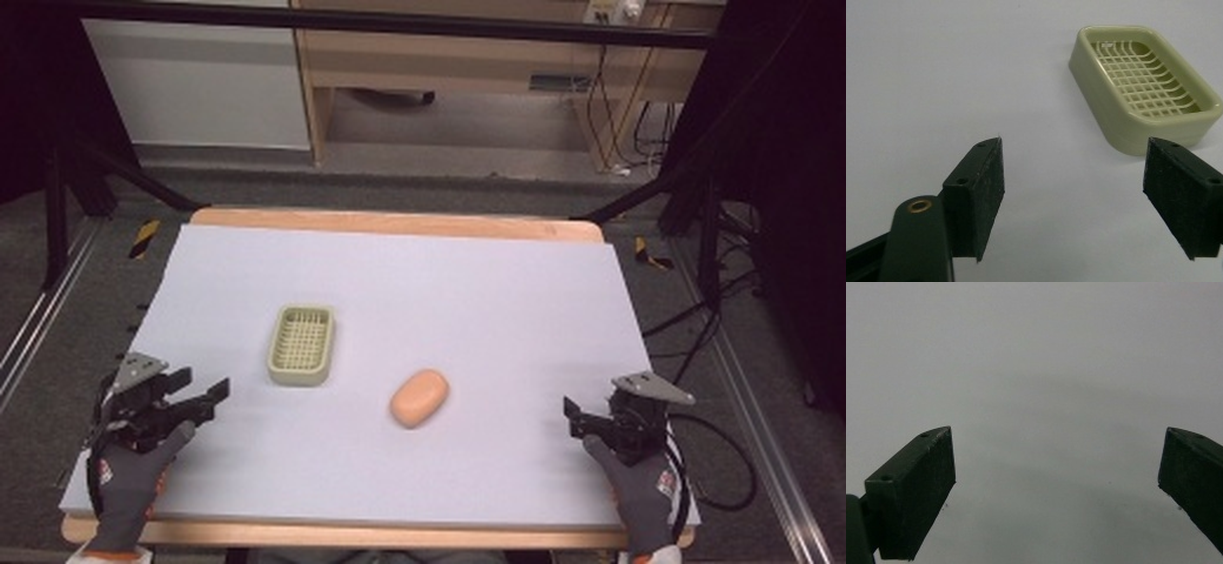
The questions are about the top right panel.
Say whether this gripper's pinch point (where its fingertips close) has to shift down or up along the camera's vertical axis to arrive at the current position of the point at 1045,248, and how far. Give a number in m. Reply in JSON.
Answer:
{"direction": "down", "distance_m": 0.051}

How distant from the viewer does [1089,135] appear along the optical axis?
0.192 meters

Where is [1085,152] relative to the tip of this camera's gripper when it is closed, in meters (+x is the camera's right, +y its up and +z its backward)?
(0.021, 0.000, -0.069)

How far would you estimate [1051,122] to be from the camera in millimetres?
196

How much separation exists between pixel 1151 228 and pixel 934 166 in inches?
5.51

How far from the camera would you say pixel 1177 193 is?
0.261ft

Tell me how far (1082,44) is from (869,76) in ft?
0.570

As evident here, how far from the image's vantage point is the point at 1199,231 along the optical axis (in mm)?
70

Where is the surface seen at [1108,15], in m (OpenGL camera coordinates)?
(0.093, 0.158, -0.316)

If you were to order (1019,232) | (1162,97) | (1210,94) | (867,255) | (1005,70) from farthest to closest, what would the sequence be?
1. (1005,70)
2. (1162,97)
3. (1210,94)
4. (1019,232)
5. (867,255)

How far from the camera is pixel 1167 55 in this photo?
22.3 centimetres

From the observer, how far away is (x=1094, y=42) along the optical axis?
234mm

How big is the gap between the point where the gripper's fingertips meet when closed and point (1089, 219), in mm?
58

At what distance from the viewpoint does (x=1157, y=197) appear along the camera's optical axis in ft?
0.298

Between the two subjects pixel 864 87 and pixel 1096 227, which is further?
pixel 864 87

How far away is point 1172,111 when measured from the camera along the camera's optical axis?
19.9 centimetres

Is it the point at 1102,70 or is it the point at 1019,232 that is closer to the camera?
the point at 1019,232

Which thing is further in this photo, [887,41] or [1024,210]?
[887,41]

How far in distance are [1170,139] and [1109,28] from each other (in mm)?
120

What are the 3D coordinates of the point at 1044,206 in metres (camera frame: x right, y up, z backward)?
(0.006, -0.039, -0.154)

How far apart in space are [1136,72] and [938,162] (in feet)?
0.590

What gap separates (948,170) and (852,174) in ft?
0.179

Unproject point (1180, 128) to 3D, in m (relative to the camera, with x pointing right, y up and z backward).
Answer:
(0.101, 0.009, -0.172)

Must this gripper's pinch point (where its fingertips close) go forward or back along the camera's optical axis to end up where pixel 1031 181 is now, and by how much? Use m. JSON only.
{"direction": "forward", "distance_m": 0.051}

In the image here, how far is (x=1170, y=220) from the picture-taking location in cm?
8.3

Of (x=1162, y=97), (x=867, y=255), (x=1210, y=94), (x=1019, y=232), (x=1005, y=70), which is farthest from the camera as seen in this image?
(x=1005, y=70)

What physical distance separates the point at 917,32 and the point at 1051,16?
0.147m
